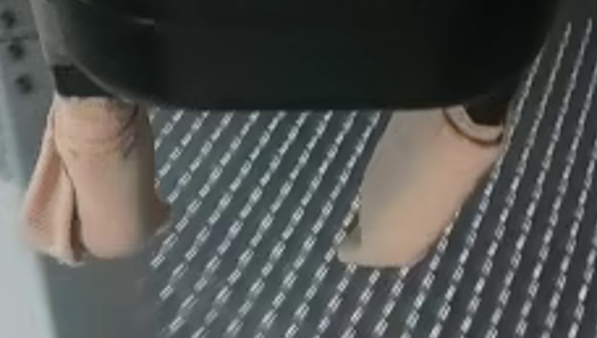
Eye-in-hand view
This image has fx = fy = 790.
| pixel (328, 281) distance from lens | 45.9cm |
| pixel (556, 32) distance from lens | 63.0cm |
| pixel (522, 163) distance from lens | 54.6cm |
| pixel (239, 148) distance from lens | 50.3cm |
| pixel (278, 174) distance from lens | 49.8cm |
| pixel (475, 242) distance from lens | 49.8cm |
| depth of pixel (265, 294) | 44.5cm |
